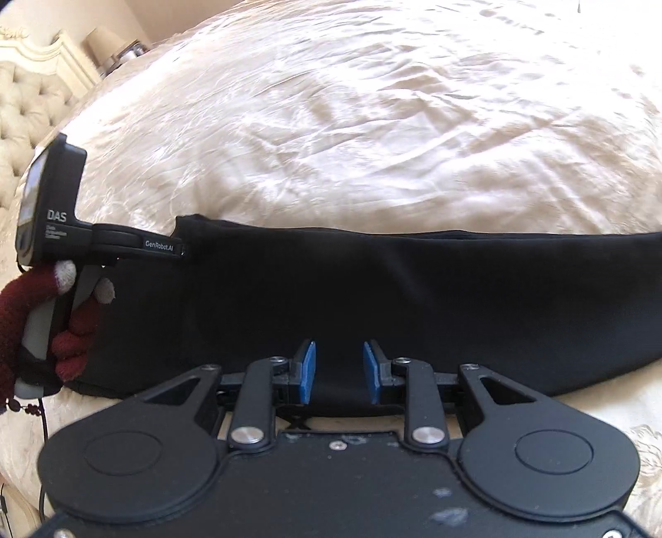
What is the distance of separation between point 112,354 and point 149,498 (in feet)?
1.03

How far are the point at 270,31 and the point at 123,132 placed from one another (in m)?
0.45

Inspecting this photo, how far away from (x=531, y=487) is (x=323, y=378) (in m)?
0.16

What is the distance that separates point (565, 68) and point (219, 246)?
0.54 m

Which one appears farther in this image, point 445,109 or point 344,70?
point 344,70

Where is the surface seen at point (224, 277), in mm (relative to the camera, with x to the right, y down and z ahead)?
(-102, 5, 257)

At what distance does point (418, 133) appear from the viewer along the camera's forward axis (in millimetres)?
288

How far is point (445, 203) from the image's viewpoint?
0.24 m

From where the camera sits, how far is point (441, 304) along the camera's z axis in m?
0.21

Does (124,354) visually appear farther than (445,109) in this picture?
No

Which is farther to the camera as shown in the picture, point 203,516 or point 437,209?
point 437,209

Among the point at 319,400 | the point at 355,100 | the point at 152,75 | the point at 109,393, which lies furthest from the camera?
the point at 152,75

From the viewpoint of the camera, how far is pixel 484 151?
0.26 metres

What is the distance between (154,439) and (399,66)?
473 millimetres

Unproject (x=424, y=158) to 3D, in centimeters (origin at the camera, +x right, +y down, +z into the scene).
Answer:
(8.1, -10.8, 27.0)

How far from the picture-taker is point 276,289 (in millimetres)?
243

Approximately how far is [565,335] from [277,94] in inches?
17.78

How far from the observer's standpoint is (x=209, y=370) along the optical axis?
8.3cm

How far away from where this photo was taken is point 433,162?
0.26 m

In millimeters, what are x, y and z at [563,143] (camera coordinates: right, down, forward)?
(232, -133, 235)

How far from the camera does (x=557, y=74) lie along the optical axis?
286 mm

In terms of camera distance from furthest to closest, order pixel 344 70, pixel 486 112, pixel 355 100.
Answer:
1. pixel 344 70
2. pixel 355 100
3. pixel 486 112

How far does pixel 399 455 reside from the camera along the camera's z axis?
0.05m
